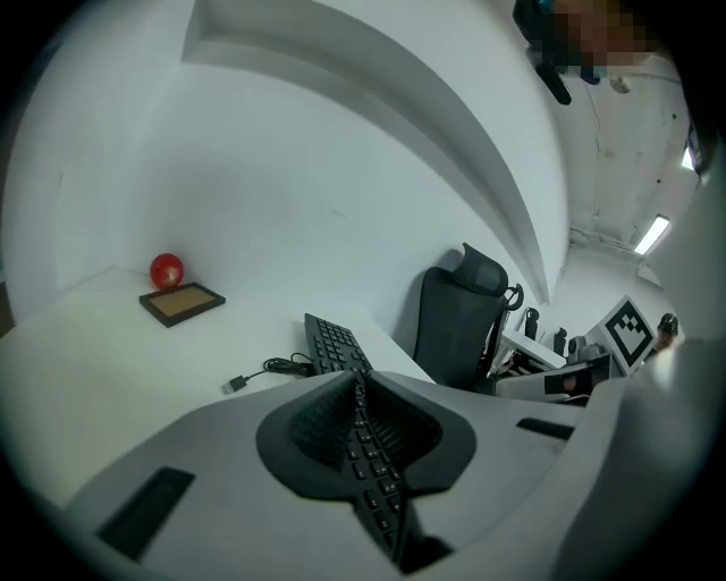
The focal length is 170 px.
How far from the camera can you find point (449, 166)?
0.543 metres

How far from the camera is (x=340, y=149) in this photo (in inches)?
14.84

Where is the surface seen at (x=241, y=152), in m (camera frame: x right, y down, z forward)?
(-0.285, -0.317, 0.281)

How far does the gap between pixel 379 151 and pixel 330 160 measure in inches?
6.06

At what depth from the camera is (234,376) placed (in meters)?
0.190

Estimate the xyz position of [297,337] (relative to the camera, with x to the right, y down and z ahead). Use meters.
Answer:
(-0.145, 0.104, 0.351)

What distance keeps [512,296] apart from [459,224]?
75.2 centimetres

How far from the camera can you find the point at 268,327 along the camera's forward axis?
0.339 metres

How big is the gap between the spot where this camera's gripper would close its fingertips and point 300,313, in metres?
0.397

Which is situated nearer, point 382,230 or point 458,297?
point 382,230

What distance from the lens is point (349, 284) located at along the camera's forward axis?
537 mm

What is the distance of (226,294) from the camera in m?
0.376

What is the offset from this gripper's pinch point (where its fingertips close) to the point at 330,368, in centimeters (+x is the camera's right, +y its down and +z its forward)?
(-5.9, 6.5, 13.3)

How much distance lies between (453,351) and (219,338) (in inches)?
33.42

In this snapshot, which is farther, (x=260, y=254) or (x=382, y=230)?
(x=382, y=230)

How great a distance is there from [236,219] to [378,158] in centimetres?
41.6

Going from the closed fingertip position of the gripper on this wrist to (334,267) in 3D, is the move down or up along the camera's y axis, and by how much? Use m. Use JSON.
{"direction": "up", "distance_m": 0.119}

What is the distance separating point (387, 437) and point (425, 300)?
23.94 inches

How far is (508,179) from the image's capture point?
53.9 centimetres

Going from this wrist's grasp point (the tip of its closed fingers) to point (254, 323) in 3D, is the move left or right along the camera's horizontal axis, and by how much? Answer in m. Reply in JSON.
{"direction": "left", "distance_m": 0.244}

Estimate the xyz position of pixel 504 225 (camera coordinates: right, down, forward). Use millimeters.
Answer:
(887, -410, 875)

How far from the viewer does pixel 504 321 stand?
2.844 feet

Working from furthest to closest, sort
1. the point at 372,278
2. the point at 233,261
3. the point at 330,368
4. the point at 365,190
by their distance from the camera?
the point at 372,278
the point at 365,190
the point at 233,261
the point at 330,368

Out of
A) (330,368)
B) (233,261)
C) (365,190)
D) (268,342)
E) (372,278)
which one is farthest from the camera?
(372,278)

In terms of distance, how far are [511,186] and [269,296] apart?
3.486 ft

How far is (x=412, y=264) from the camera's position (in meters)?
0.628

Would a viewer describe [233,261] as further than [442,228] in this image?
No
